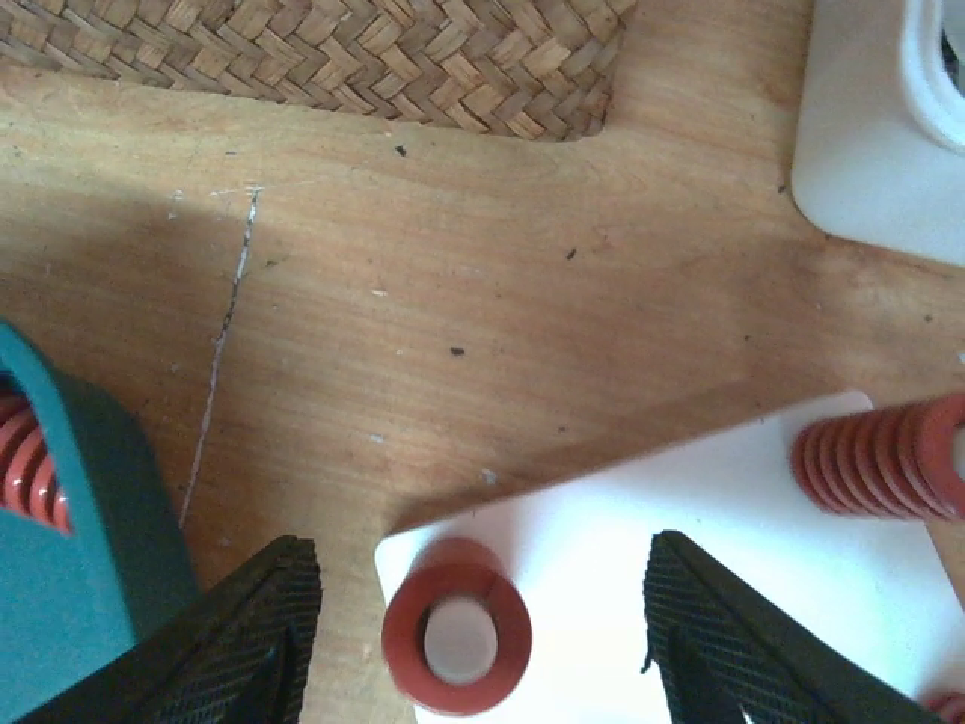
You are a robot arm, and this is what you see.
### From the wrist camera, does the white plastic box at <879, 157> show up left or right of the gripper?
Right

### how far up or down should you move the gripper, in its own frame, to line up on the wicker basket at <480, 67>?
2.8 inches up

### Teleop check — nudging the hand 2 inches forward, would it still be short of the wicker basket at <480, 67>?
Yes

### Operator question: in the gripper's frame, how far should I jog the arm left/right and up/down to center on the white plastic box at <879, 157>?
4.4 inches to the right, 1.9 inches up

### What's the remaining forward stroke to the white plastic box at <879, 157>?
About 4.1 inches

